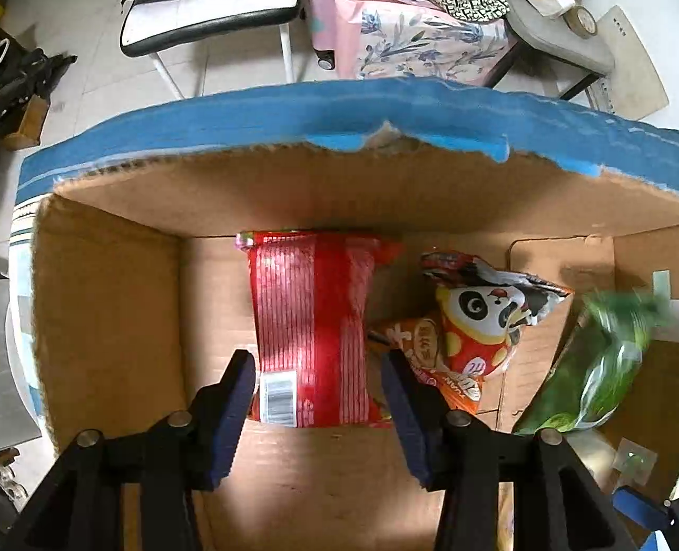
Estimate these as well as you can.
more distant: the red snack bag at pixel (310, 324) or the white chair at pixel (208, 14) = white chair
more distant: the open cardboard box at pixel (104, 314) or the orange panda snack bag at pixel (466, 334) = orange panda snack bag
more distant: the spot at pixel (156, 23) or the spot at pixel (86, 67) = spot at pixel (86, 67)
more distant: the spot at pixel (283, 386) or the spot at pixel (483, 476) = spot at pixel (283, 386)
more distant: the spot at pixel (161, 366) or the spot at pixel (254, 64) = spot at pixel (254, 64)
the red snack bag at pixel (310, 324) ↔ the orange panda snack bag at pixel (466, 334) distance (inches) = 2.8
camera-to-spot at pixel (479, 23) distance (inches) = 22.6
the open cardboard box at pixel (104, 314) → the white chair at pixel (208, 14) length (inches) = 27.5
